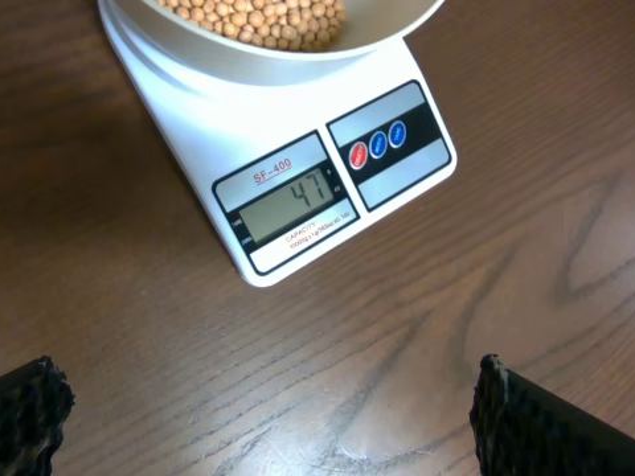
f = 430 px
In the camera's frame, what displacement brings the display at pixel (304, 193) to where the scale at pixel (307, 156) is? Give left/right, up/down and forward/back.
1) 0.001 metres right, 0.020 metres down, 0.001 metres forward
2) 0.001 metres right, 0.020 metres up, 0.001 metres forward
2) 0.001 metres right, 0.020 metres up, 0.001 metres forward
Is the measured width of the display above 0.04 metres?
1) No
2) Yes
1) No
